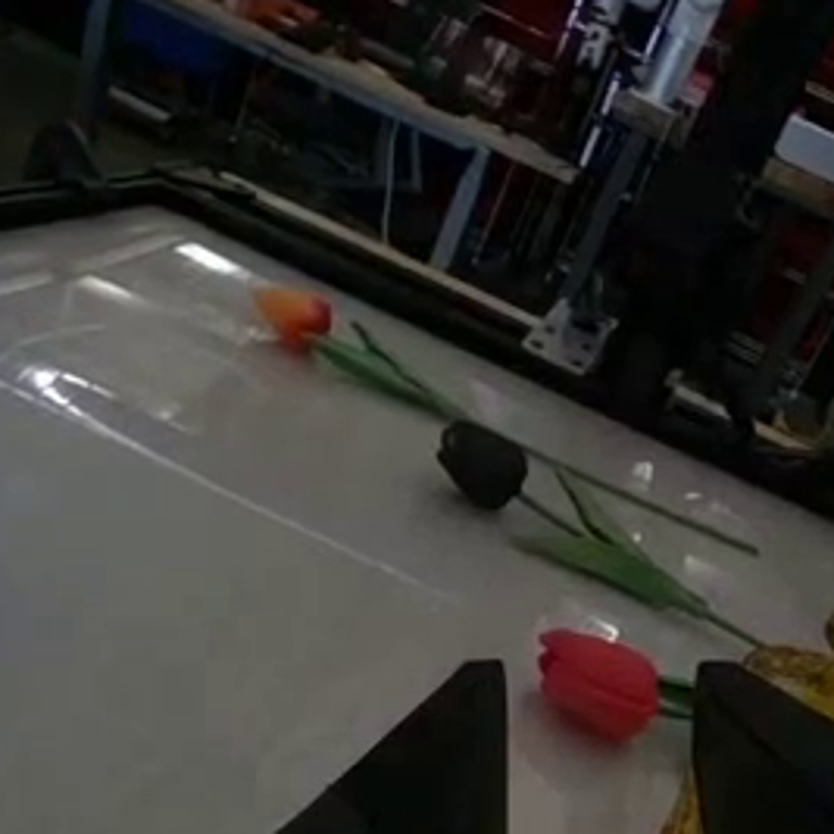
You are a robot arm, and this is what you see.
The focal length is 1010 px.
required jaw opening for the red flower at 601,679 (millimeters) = 45
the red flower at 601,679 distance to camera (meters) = 0.37
